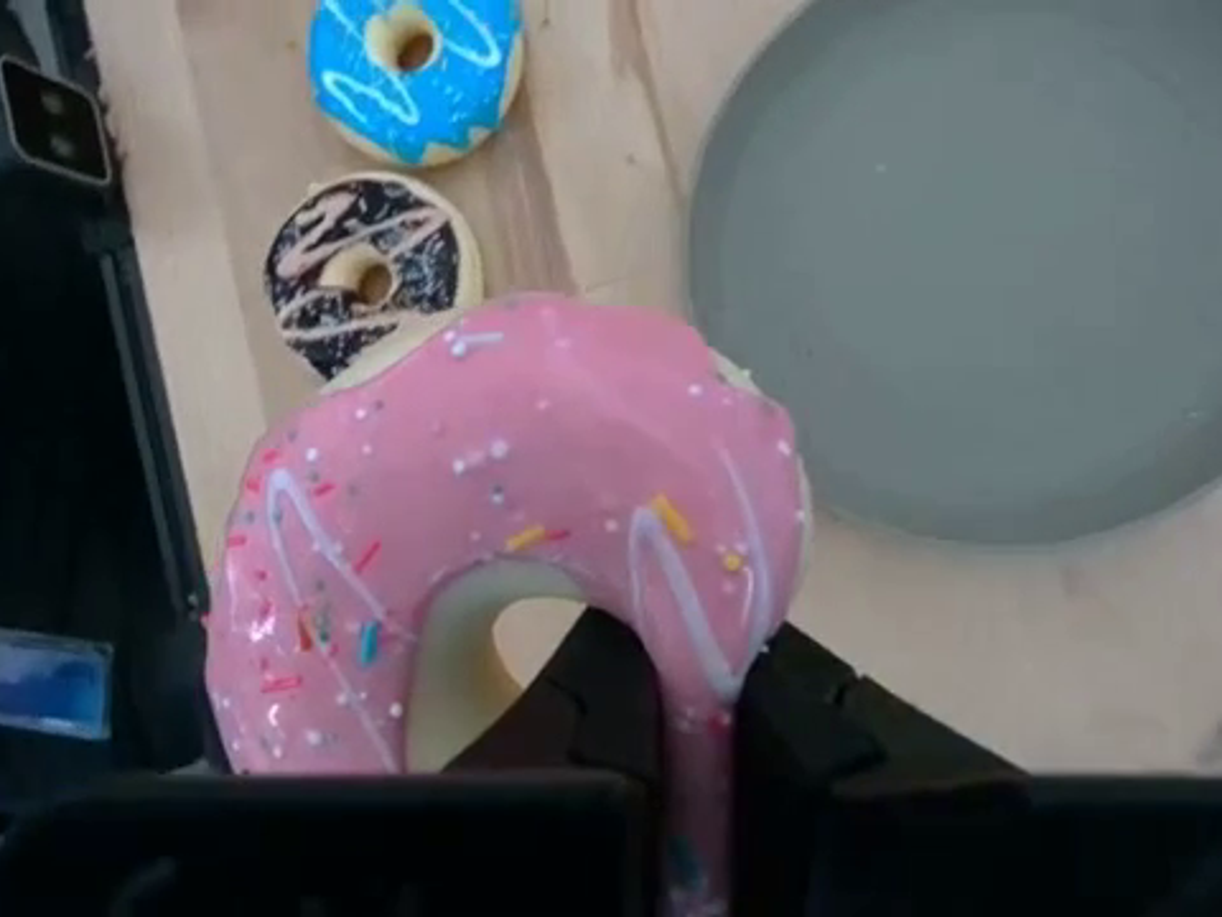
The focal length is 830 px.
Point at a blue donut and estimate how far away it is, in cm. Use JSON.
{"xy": [423, 113], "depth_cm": 29.4}
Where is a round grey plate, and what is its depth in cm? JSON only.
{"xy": [1029, 217], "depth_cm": 26.8}
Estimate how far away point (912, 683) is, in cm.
28.4
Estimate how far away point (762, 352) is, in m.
0.282
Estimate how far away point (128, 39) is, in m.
0.355
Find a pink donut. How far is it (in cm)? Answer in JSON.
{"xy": [553, 459], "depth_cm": 8.3}
